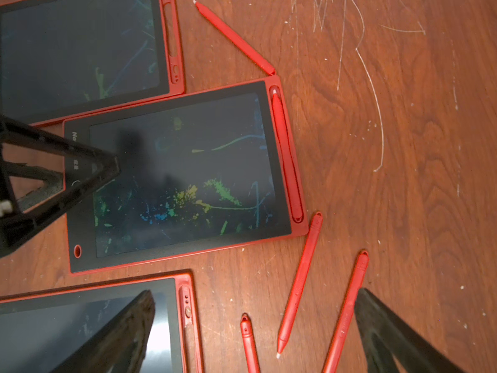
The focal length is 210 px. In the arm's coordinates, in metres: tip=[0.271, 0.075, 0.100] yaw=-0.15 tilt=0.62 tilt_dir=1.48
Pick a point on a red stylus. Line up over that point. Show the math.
Red stylus: at (335, 350)
Where the gripper would land: (262, 264)
Offset right in the image ≈ 0.060 m
Offset up in the image ≈ -0.063 m
Image right, in the arm's axes = (cos(yaw), sin(yaw)) = (cos(-0.15), sin(-0.15)) = (0.989, -0.149)
Image up, in the arm's axes = (-sin(yaw), cos(yaw)) = (0.149, 0.989)
Move = offset right * image right + offset up * image up = 0.060 * (0.989, -0.149) + (-0.063) * (0.149, 0.989) = (0.050, -0.071) m
Goal = tip + move = (0.271, 0.075) + (0.050, -0.071) = (0.321, 0.004) m
Distance to move = sqrt(0.050^2 + (-0.071)^2) = 0.087 m
Lined up before moving (within 0.02 m)? 0.087 >= 0.02, so no
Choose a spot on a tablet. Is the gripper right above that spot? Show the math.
Tablet: at (196, 196)
Where the gripper would land: (262, 264)
Offset right in the image ≈ -0.061 m
Offset up in the image ≈ 0.055 m
Image right, in the arm's axes = (cos(yaw), sin(yaw)) = (cos(-0.15), sin(-0.15)) = (0.989, -0.149)
Image up, in the arm's axes = (-sin(yaw), cos(yaw)) = (0.149, 0.989)
Move = offset right * image right + offset up * image up = -0.061 * (0.989, -0.149) + 0.055 * (0.149, 0.989) = (-0.052, 0.063) m
Goal = tip + move = (0.271, 0.075) + (-0.052, 0.063) = (0.219, 0.138) m
Distance to move = sqrt((-0.052)^2 + 0.063^2) = 0.082 m
Lined up (within 0.02 m)? 0.082 >= 0.02, so no
